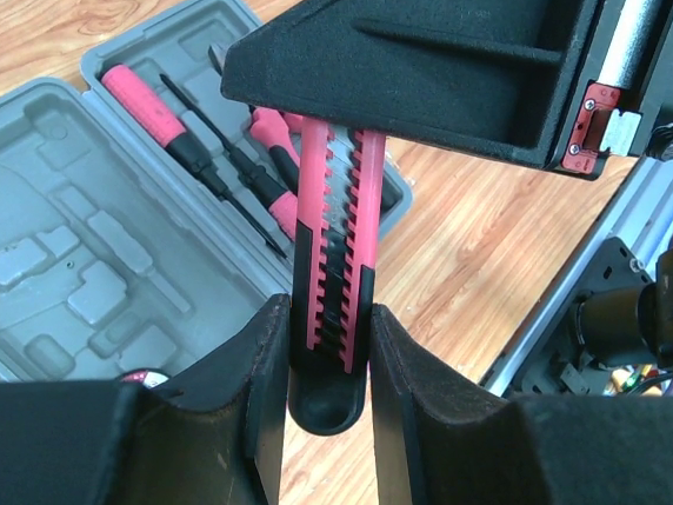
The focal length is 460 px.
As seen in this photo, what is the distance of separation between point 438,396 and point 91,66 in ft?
0.91

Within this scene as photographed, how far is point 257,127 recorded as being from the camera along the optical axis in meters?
0.30

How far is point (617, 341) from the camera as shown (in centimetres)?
35.1

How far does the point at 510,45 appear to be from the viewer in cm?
10.3

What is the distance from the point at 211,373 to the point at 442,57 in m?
0.09

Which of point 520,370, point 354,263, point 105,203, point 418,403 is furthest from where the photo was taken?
point 520,370

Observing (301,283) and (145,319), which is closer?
(301,283)

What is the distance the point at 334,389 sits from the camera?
0.14 m

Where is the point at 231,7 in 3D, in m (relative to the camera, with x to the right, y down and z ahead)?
(-0.072, -0.167, 0.312)

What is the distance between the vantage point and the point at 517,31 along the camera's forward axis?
11.0 cm

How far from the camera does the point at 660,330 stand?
0.31 metres

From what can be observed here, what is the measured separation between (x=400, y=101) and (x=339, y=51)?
0.76 inches

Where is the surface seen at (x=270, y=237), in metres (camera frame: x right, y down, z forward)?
(-0.042, -0.010, 0.287)

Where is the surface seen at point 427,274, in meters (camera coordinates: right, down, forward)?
(0.069, 0.017, 0.349)

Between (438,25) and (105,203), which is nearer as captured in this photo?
(438,25)

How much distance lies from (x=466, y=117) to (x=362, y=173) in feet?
0.10

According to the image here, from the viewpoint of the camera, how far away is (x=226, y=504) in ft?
0.21

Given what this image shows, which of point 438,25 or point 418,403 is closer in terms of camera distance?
point 418,403

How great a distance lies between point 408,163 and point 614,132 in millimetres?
274

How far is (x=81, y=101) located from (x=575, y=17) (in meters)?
0.25

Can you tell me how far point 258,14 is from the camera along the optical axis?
1.132 ft

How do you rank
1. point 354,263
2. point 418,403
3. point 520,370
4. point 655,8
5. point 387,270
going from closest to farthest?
point 418,403 → point 655,8 → point 354,263 → point 387,270 → point 520,370

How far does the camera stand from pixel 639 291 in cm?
34.4
